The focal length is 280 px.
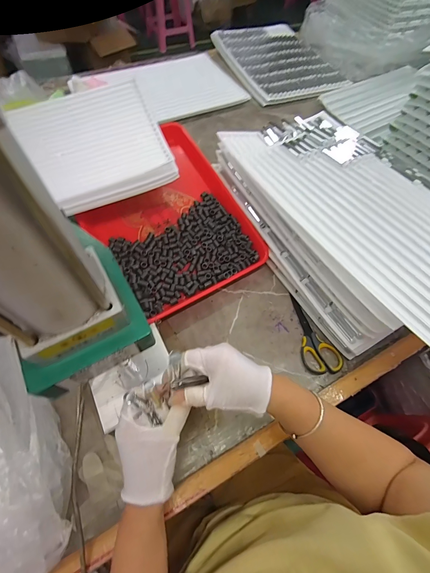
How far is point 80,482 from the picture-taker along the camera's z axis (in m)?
0.379

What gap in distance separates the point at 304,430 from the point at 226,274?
0.293 meters

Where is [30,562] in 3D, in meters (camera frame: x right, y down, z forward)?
(-0.153, 0.229, 0.230)

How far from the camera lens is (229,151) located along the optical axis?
0.561m

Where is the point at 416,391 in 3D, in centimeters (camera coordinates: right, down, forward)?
(60.2, 31.4, 82.8)

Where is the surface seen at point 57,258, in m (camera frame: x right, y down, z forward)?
(-0.087, -0.016, 0.153)

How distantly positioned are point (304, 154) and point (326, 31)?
0.900 m

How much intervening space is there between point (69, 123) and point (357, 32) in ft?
3.228

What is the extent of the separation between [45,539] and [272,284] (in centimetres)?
47.5

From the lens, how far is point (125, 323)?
0.748 ft

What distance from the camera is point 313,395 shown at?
0.341 meters

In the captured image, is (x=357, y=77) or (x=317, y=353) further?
(x=357, y=77)

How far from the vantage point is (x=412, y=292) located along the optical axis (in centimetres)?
38.5

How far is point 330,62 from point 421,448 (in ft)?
4.174

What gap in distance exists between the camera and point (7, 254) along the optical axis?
130 mm

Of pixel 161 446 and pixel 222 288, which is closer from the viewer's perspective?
pixel 161 446

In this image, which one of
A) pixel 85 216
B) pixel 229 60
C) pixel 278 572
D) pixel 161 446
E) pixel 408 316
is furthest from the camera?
pixel 229 60

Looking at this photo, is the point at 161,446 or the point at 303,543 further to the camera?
the point at 161,446

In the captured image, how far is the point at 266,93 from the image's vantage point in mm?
890

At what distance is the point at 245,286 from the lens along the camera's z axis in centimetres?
56.0

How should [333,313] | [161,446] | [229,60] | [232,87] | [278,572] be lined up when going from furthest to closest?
[229,60], [232,87], [333,313], [161,446], [278,572]

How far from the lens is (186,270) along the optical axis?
0.549 m

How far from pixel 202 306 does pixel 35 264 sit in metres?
0.398
